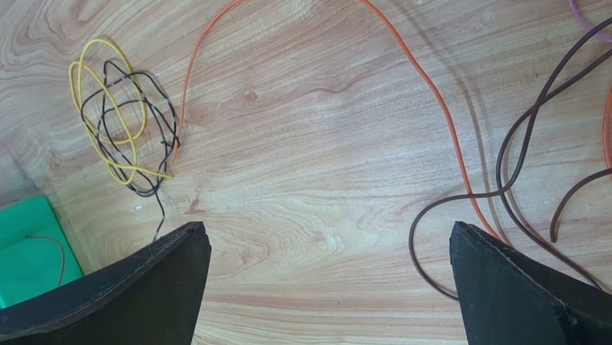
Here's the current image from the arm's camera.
Quick one: point [410, 80] or point [546, 110], which is farther out from the camera?
Answer: point [410, 80]
Any idea how far point [568, 19] is from point [516, 157] in cm?
Answer: 5.6
Report the depth value at point [450, 136]. Report lengths in cm.
Answer: 20.5
What depth would a depth sensor at the camera report for point [369, 221] in cm?
Answer: 24.9
Work out how far point [450, 136] is from point [369, 221]. Report lengths in cm.
Answer: 6.8
closer to camera: point [452, 187] or point [568, 19]?
Answer: point [568, 19]
How far into the scene is point [516, 157], counting from the camera in cm?
Answer: 19.0
